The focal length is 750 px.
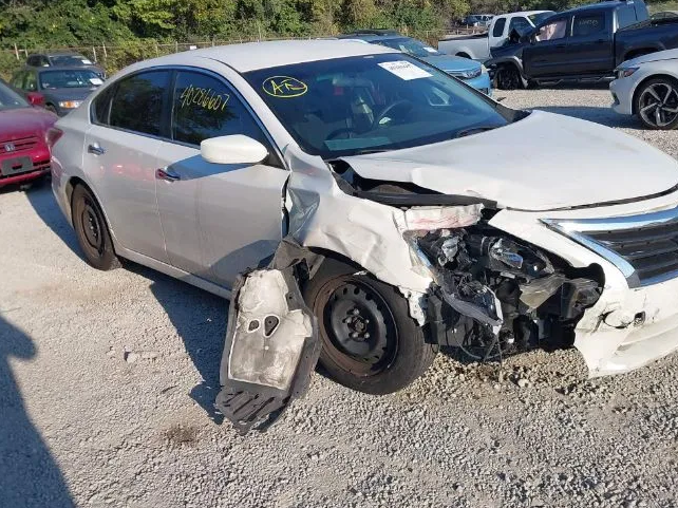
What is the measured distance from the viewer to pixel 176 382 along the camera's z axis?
4.25m

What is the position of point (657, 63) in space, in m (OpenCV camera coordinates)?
(4.26, -2.54, 9.74)

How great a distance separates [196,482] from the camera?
335 centimetres

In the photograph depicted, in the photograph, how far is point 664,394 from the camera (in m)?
3.59

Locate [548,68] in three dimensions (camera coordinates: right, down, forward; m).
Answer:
(4.68, -4.16, 16.40)

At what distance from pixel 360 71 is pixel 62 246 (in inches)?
152

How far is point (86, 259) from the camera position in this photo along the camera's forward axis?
6.54 m

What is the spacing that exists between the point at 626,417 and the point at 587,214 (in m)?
1.00

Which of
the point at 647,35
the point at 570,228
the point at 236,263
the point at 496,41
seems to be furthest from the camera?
the point at 496,41

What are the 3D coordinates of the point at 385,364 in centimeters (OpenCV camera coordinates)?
(23, 55, 368)

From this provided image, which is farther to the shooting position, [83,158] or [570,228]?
[83,158]

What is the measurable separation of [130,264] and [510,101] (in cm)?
1066

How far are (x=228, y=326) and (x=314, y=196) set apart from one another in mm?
766

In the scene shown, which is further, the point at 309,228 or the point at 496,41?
the point at 496,41

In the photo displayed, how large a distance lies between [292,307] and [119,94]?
9.17 feet

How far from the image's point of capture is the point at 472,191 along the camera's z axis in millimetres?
3380

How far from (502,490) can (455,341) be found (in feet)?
2.21

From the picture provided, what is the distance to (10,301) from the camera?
5822 millimetres

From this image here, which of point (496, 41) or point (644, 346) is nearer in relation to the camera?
point (644, 346)

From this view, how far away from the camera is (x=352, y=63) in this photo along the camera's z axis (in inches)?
186

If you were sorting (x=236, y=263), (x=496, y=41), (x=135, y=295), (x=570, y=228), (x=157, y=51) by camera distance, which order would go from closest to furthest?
(x=570, y=228) < (x=236, y=263) < (x=135, y=295) < (x=496, y=41) < (x=157, y=51)

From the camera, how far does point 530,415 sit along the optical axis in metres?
3.54

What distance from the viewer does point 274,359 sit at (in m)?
3.69
